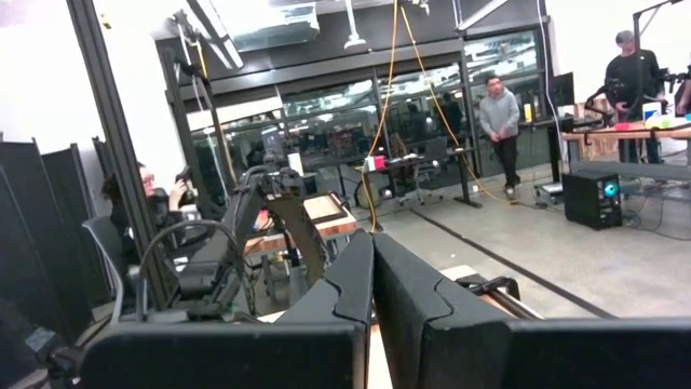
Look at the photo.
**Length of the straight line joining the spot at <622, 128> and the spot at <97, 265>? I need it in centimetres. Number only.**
495

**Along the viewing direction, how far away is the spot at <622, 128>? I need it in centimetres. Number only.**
296

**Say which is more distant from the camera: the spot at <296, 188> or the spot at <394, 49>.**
spot at <394, 49>

